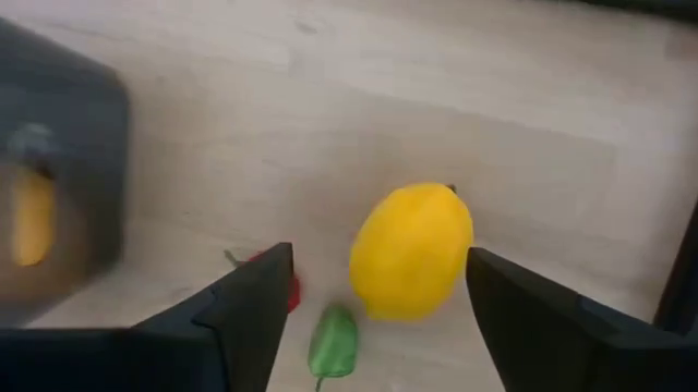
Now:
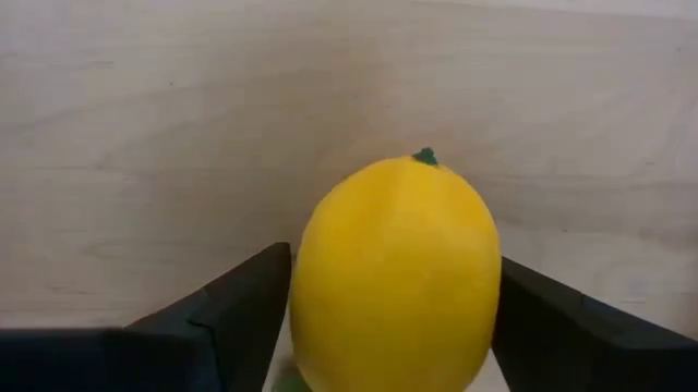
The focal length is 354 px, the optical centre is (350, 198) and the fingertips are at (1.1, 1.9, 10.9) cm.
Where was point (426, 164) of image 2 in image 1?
[451, 190]
